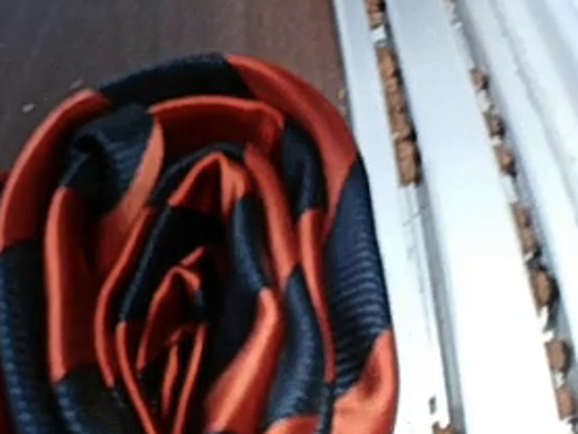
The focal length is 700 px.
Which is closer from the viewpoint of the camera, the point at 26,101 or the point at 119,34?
the point at 26,101

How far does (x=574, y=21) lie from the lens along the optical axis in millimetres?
231

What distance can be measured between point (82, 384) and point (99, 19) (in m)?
0.201

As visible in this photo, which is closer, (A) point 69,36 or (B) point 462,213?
(B) point 462,213

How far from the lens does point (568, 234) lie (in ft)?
0.581

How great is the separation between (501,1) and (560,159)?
0.076m

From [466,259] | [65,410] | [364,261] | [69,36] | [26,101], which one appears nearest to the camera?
[65,410]

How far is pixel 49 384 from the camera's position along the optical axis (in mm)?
64

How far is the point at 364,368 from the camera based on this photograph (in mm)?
82

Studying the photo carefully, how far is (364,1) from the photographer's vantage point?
0.797 feet

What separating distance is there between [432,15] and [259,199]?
15.9 cm

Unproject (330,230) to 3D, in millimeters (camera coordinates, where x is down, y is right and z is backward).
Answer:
(2, 6, -96)

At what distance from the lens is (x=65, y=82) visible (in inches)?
8.52

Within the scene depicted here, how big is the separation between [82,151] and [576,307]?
0.414ft

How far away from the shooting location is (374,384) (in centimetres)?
8.0

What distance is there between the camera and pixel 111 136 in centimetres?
9.5

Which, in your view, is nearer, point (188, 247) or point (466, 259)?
point (188, 247)

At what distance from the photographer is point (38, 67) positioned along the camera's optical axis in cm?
22.1

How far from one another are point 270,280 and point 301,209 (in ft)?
0.046

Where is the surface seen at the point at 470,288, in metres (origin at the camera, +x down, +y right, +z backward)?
(0.018, 0.045, -0.169)

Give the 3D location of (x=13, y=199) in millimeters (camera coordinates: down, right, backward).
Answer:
(-2, -32, -78)

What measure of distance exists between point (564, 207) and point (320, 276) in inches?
4.63

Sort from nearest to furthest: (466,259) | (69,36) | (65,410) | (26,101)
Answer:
(65,410), (466,259), (26,101), (69,36)
